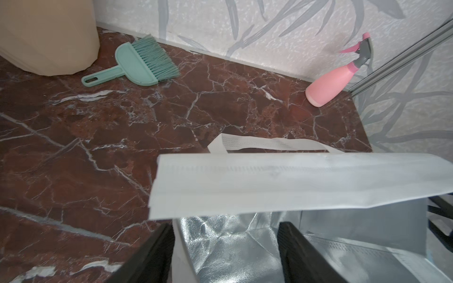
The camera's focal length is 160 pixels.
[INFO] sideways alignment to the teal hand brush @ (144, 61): 19.8 cm left
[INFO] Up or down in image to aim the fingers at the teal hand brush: up
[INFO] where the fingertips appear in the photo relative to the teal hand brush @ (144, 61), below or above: below
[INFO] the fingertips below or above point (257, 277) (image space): above
